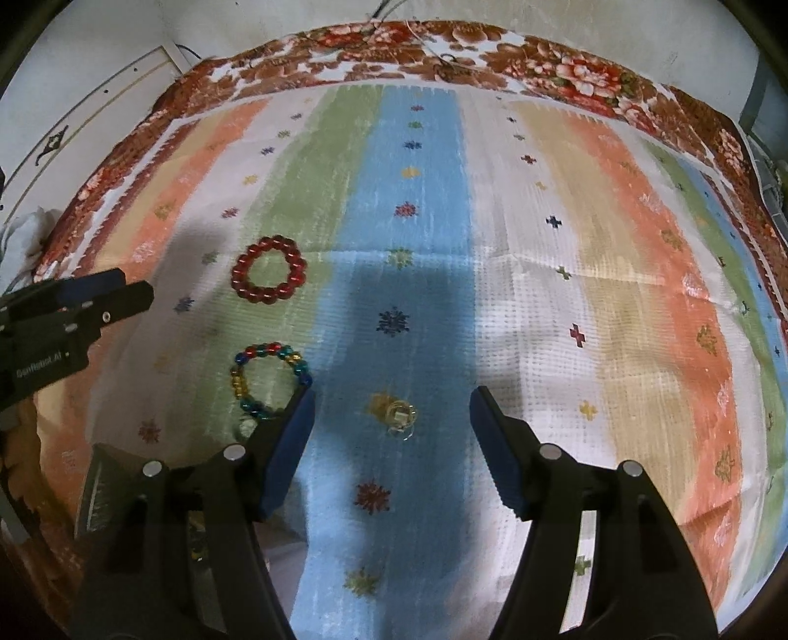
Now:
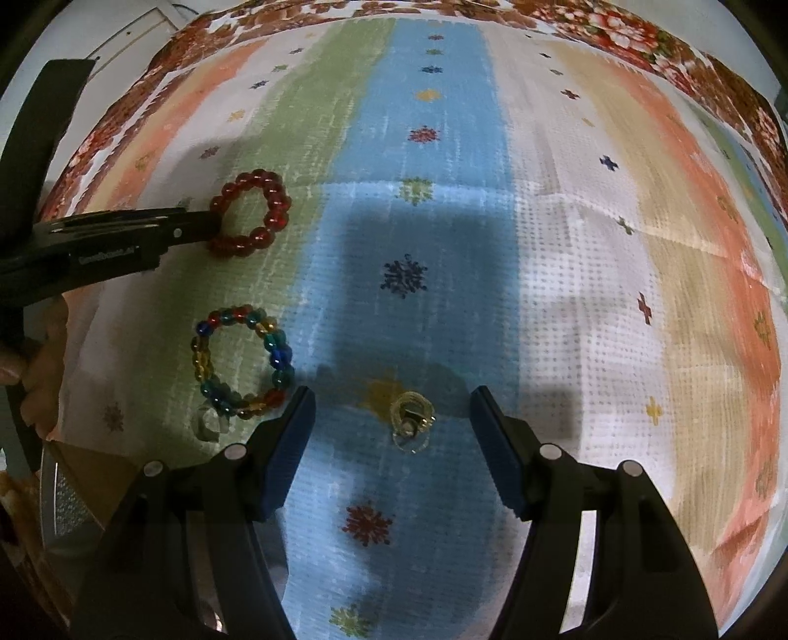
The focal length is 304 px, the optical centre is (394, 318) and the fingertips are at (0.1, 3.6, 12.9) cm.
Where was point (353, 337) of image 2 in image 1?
[358, 365]
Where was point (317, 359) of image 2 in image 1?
[332, 380]
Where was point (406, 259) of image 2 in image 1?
[394, 310]
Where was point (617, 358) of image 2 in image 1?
[551, 372]
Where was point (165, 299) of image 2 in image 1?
[204, 335]
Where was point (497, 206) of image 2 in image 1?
[460, 268]
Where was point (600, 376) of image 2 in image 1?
[536, 386]
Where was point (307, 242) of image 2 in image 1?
[321, 296]
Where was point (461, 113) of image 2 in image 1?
[435, 189]
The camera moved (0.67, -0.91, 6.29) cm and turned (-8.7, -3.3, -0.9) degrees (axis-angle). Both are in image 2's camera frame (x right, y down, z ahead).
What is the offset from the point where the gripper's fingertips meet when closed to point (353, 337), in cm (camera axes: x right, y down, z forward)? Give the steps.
Same point in image 1: (358, 365)
Lens distortion: small
Corrected for the turn = (358, 365) rotated by (8.7, 3.3, 0.9) degrees = (376, 318)
Parallax in x = 376 − 353 = 23 px
Pixels from centre = 376 − 394 = -18 px
Depth = (focal length × move right − pixels from centre × move ahead) ÷ parallax = (304 × 0.67 − (-18) × 6.29) ÷ 23 = (203.68 − (-113.22)) ÷ 23 = 316.9 ÷ 23 = 13.8 cm
Right of the camera = (x − centre x) × depth ÷ focal length = (353 − 394) × 13.8 ÷ 304 = -1.9 cm
Down from the camera = (y − centre y) × depth ÷ focal length = (337 − 318) × 13.8 ÷ 304 = 0.9 cm
From the fingertips = (right, down, depth) − fingertips = (-1.9, 0.9, 13.8) − (0.1, 3.6, 12.9) = (-2.0, -2.7, 0.9) cm
Between the fingers? no
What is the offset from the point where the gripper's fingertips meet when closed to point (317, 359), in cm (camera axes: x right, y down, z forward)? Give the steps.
Same point in image 1: (332, 380)
Lens distortion: small
Corrected for the turn = (332, 380) rotated by (8.7, 3.3, 0.9) degrees = (350, 332)
Parallax in x = 350 − 317 = 33 px
Pixels from centre = 350 − 394 = -44 px
Depth = (focal length × move right − pixels from centre × move ahead) ÷ parallax = (304 × 0.67 − (-44) × 6.29) ÷ 33 = (203.68 − (-276.76)) ÷ 33 = 480.44 ÷ 33 = 14.6 cm
Right of the camera = (x − centre x) × depth ÷ focal length = (317 − 394) × 14.6 ÷ 304 = -3.7 cm
Down from the camera = (y − centre y) × depth ÷ focal length = (359 − 318) × 14.6 ÷ 304 = 2.0 cm
From the fingertips = (right, down, depth) − fingertips = (-3.7, 2.0, 14.6) − (0.1, 3.6, 12.9) = (-3.8, -1.6, 1.7) cm
Between the fingers? no
